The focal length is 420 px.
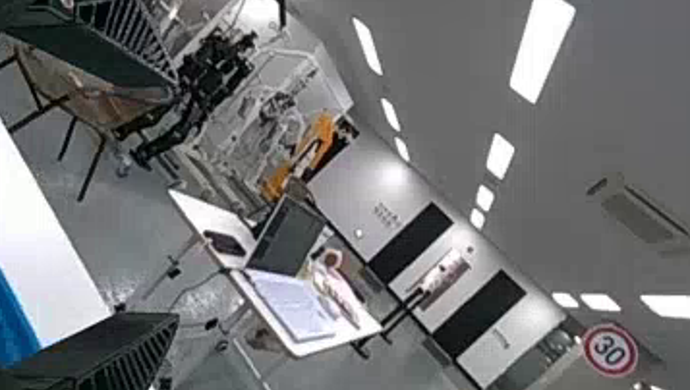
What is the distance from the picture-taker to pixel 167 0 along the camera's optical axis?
3.650 metres

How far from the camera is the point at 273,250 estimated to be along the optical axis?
1211mm

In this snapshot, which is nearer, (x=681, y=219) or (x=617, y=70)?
(x=617, y=70)

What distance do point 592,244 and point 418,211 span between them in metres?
3.903

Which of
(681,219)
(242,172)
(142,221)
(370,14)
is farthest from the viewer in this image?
(242,172)

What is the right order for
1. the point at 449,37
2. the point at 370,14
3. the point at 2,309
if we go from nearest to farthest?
the point at 2,309 < the point at 449,37 < the point at 370,14

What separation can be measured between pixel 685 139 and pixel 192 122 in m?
3.414

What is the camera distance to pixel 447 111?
17.832ft

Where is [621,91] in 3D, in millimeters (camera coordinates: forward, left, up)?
(2759, -1780, 669)

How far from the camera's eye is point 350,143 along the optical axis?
344.20 inches

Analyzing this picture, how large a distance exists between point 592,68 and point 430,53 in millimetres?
2028

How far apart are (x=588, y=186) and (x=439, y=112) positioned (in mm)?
2175

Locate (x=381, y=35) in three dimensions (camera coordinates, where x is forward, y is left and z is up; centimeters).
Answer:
(523.1, -44.9, 198.4)

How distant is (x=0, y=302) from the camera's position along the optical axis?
27.9 cm

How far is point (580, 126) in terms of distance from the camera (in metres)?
3.430

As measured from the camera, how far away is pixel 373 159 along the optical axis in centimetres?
872.8

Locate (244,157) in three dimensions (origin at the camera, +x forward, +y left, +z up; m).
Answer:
(5.756, 1.394, 0.523)

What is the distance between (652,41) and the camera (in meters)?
2.291

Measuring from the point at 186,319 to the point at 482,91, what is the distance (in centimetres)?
353.5

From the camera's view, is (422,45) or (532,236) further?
(532,236)

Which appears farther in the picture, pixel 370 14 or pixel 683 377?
pixel 683 377

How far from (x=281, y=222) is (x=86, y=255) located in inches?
50.13

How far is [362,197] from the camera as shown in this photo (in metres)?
8.677
